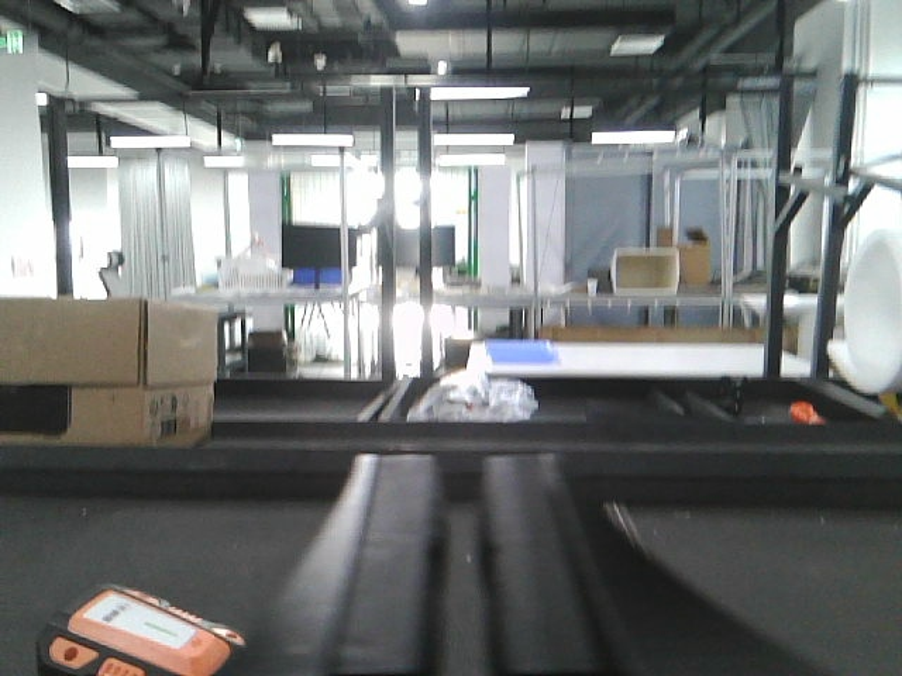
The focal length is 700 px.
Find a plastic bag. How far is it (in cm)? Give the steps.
Location: (465, 395)
Edges: (423, 395), (535, 397)
Size in pixels = √((535 - 423)² + (397 - 395)²) = 112 px
Physical size ≈ 28.3 cm
Distance from the camera = focal length × physical size / size in pixels = 700 × 28.3 / 112 = 176.9 cm
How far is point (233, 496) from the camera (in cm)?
101.2
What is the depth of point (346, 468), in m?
0.993
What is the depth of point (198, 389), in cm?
122.7
